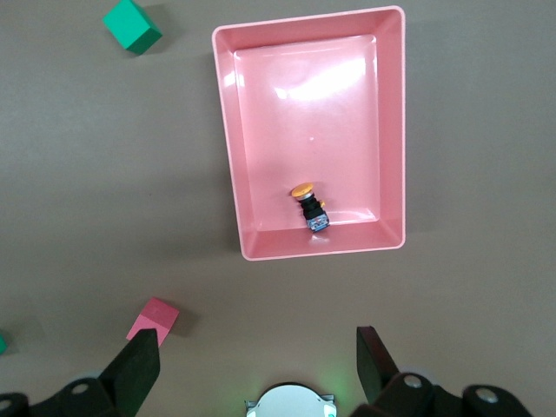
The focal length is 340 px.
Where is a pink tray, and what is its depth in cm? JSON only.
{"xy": [311, 86], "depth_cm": 52.7}
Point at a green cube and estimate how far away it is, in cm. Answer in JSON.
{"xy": [128, 22], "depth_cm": 46.3}
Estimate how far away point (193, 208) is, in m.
0.590
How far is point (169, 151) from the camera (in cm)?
56.2
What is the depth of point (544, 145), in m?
0.542
